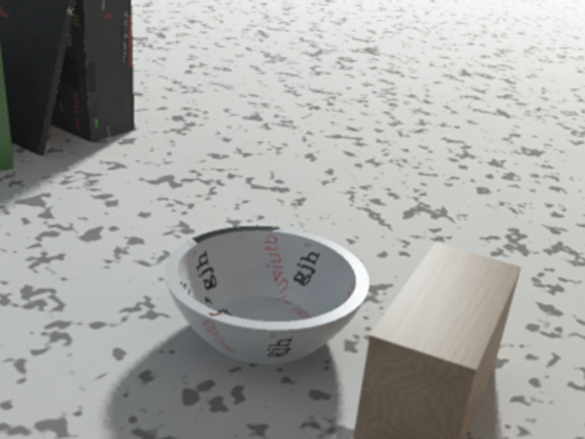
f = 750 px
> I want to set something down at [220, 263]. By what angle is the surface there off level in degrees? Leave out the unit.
61
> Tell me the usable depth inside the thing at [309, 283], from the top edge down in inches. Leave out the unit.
1.0
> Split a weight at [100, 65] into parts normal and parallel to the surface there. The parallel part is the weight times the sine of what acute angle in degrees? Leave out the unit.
90
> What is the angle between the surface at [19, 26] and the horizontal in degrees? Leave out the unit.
72
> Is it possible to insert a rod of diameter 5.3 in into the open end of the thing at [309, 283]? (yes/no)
No
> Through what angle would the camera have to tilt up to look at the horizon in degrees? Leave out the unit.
26
